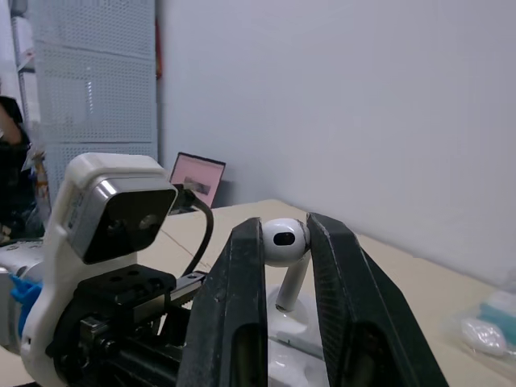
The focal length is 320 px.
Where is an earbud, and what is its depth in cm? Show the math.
Location: (285, 235)
Edges: (285, 218), (285, 266)
Size in pixels = 266 - 218 = 48 px
Real size ~ 1.5 cm
Depth = focal length * real size / size in pixels = 320 * 1.5 / 48 = 10.0 cm
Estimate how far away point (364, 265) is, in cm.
7.1
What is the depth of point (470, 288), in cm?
51.6
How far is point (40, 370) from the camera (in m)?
0.141
